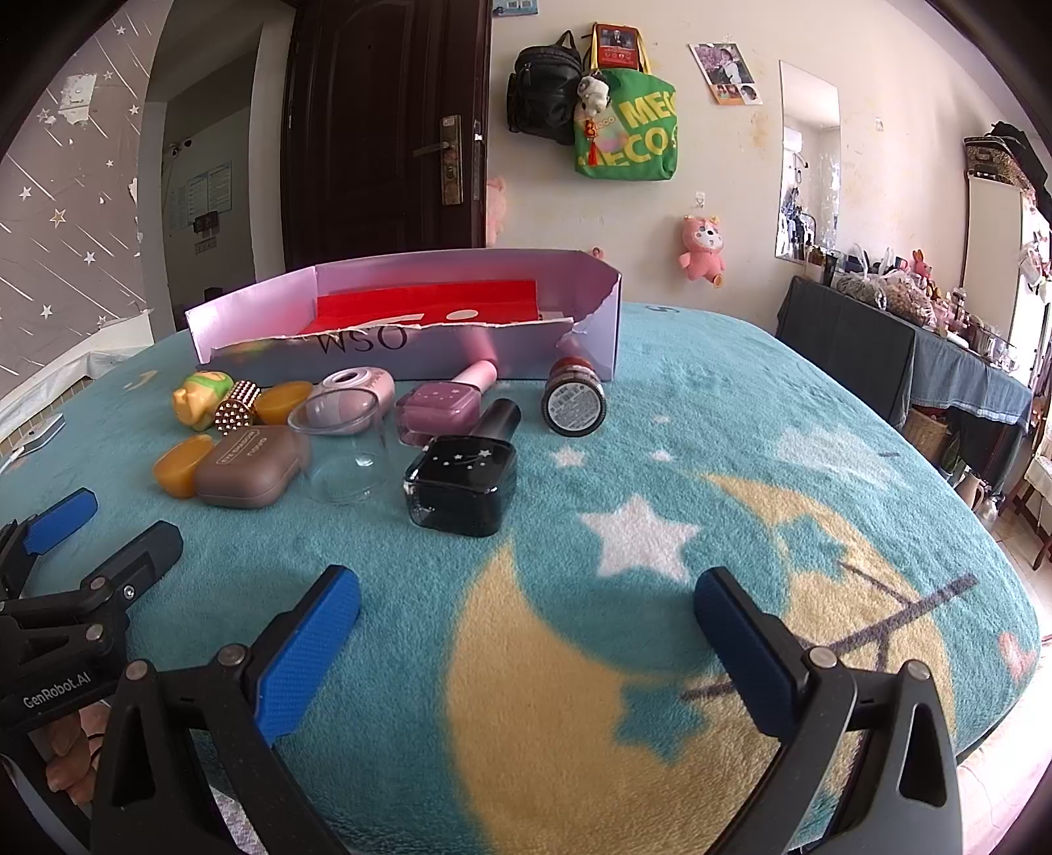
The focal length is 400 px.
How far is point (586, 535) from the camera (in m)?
0.13
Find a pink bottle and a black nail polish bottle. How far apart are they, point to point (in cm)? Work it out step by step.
Pink bottle: pixel (440, 408), depth ≈ 17.3 cm
Black nail polish bottle: pixel (458, 488), depth ≈ 12.4 cm
Offset in the image plane ≈ 3.6 cm
Depth offset = 17.3 - 12.4 = 4.9 cm
Total distance = √(offset in the image plane² + depth offset²) = √(3.6² + 4.9²) = 6.1 cm
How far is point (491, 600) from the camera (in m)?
0.11
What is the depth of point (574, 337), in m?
0.22
